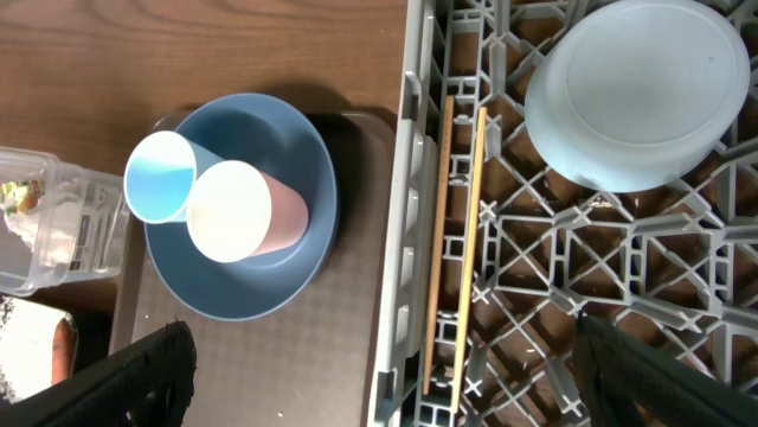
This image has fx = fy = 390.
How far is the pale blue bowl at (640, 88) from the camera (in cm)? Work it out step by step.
Actual size: about 10.1 cm
Edges: (566, 33), (708, 151)
Size in pixels = sqrt((708 - 566)^2 + (151 - 33)^2) = 185 px
Distance from the camera = focal length * actual size / size in pixels = 390 * 10.1 / 185 = 21.3 cm
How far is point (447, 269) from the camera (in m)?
0.316
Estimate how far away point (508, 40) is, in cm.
31.8
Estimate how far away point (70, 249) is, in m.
0.372
